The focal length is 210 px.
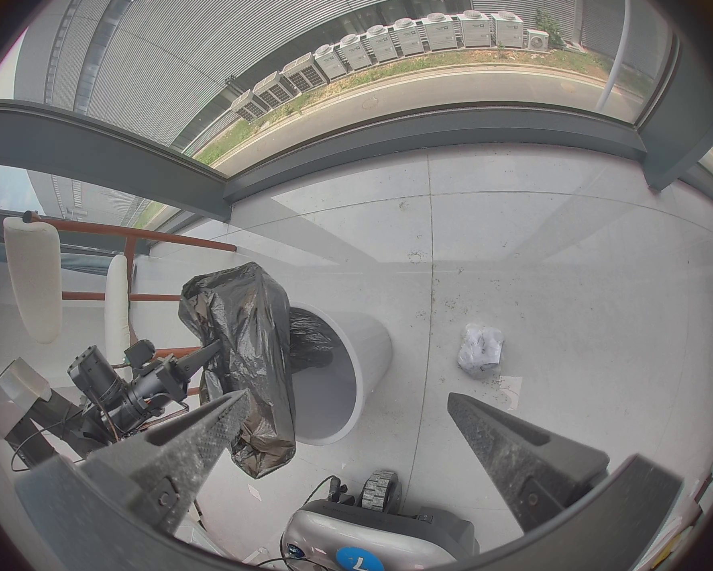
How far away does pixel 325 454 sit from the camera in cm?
51.4

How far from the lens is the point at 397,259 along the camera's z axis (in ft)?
1.59

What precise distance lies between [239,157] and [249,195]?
15.6 cm

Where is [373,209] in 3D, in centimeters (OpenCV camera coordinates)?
(4.5, -19.4, 52.0)

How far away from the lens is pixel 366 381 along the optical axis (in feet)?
0.84

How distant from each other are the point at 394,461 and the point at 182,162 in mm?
1174

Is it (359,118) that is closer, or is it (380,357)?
(380,357)

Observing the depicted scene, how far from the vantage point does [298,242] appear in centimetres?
61.2

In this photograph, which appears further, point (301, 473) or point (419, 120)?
point (301, 473)

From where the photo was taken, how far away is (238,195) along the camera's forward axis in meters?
0.72

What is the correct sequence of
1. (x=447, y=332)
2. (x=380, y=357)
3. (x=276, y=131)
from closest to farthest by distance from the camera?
1. (x=380, y=357)
2. (x=447, y=332)
3. (x=276, y=131)

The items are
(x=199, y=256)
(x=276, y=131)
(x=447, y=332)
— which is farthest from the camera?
(x=199, y=256)

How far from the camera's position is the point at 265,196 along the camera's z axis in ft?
2.29

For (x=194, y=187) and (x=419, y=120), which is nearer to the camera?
(x=419, y=120)

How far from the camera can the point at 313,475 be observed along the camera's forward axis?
1.724ft

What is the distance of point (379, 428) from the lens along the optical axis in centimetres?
46.0

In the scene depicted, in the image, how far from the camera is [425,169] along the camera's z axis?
0.47 meters

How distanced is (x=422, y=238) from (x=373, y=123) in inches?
13.64

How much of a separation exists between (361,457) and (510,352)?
46.4 centimetres

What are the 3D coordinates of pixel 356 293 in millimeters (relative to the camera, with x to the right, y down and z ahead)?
(0, 20, 520)

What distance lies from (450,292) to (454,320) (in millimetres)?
59

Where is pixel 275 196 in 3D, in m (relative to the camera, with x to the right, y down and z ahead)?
(-0.284, -0.316, 0.677)

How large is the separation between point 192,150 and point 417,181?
88.0 cm
